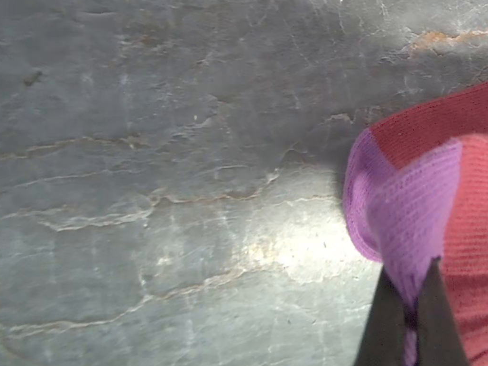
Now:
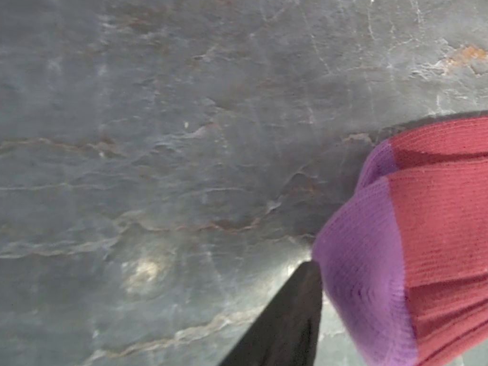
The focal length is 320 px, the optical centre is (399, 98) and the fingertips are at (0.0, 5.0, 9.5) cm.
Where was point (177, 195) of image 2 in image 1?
[194, 174]
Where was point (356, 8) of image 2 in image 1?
[328, 8]
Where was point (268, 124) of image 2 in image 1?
[262, 112]
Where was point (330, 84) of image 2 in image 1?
[311, 75]
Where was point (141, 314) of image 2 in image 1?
[176, 267]
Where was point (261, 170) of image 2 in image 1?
[259, 149]
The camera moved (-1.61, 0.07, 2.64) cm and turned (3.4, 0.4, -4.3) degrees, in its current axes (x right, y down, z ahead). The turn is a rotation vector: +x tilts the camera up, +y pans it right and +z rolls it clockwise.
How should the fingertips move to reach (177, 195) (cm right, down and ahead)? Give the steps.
Same point in image 1: (194, 174)
Lens distortion: small
With the camera's turn undone = (194, 174) rotated by (-3.4, -0.4, 4.3) degrees = (182, 179)
Disparity in y = 179 - 195 = -16 px
Pixels from centre = 179 - 98 = 81 px
Depth = (focal length · move down - pixels from centre · move ahead) / disparity = (320 · 0.07 - 81 · 2.64) / (-16) = (22.4 - 213.84) / (-16) = -191.44 / (-16) = 12.0 cm
Right of the camera ≈ -8.4 cm
Down from the camera ≈ 3.4 cm
Offset = (right, down, depth) - fingertips = (-8.4, 3.4, 12.0) - (0.0, 5.0, 9.5) = (-8.4, -1.6, 2.5) cm
Is that point where the fingertips would close? no
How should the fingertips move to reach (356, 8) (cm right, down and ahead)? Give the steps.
Same point in image 1: (328, 8)
Lens distortion: small
With the camera's turn undone = (328, 8) rotated by (-3.4, -0.4, 4.3) degrees = (333, 23)
Disparity in x = 333 - 356 = -23 px
Pixels from centre = 333 - 399 = -66 px
Depth = (focal length · move right - pixels from centre · move ahead) / disparity = (320 · (-1.61) - (-66) · 2.64) / (-23) = (-515.2 - (-174.24)) / (-23) = -340.96 / (-23) = 14.8 cm
Right of the camera ≈ -2.0 cm
Down from the camera ≈ -3.9 cm
Offset = (right, down, depth) - fingertips = (-2.0, -3.9, 14.8) - (0.0, 5.0, 9.5) = (-2.0, -8.9, 5.3) cm
Is that point where the fingertips would close? no
